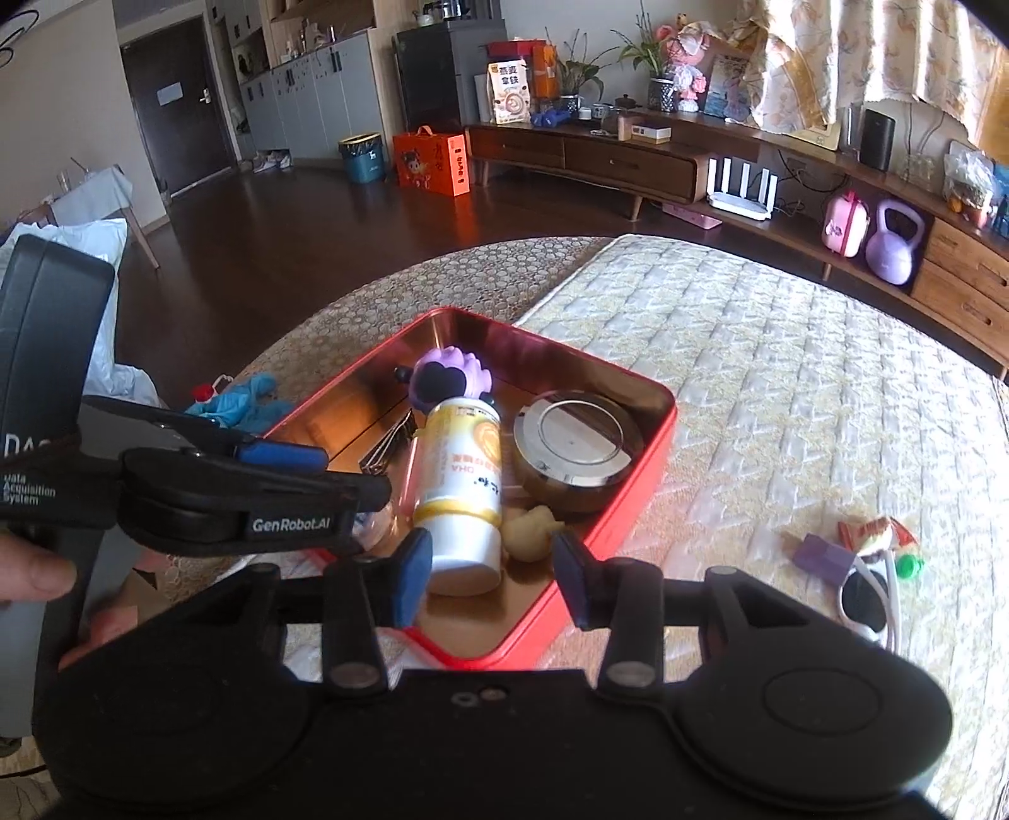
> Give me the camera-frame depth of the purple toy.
282 millimeters.
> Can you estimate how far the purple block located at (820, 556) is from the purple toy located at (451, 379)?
245 millimeters.
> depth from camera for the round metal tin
261 millimeters.
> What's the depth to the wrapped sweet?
209 millimeters.
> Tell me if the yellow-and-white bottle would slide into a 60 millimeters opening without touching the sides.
Yes.
